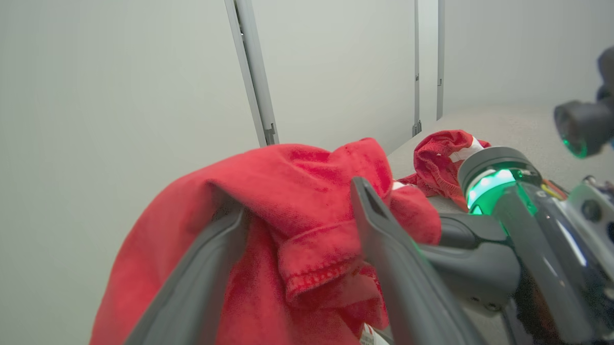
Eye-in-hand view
From the camera, how far is the surface at column 230, row 96?
=> About 64.7 cm from the camera.
Please report the distance between the lens and the surface at column 147, row 176.
=> The surface at column 147, row 176 sits about 54.0 cm away.
Could you estimate how much farther the surface at column 499, row 84 is from the camera than the surface at column 186, row 56?
=> Approximately 65.9 cm.
Give me the depth of the surface at column 248, row 238.
=> Roughly 9.6 cm from the viewpoint.
Along the viewing direction, how far away is the surface at column 443, row 260?
=> It's about 9.5 cm away.
Give an estimate of the distance between the surface at column 147, row 176 and the surface at column 443, row 260.
=> Best guess: 59.6 cm.
